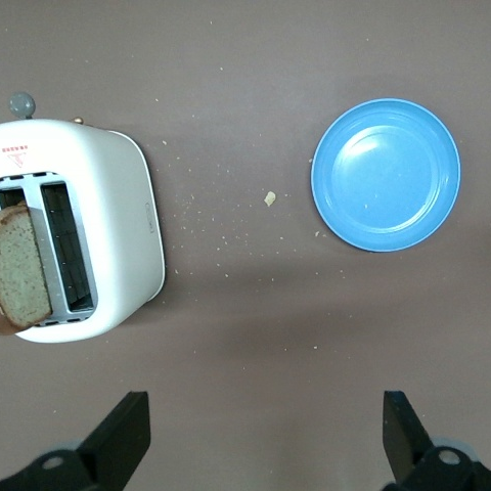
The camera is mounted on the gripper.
Is the strip of image to the left of the blue plate at pixel [386, 163] wider than the strip to its right?
(A) yes
(B) no
=> (A) yes
Once the photo is flipped left to right, which side of the frame holds the blue plate at pixel [386, 163], left or right?
(A) right
(B) left
=> (B) left
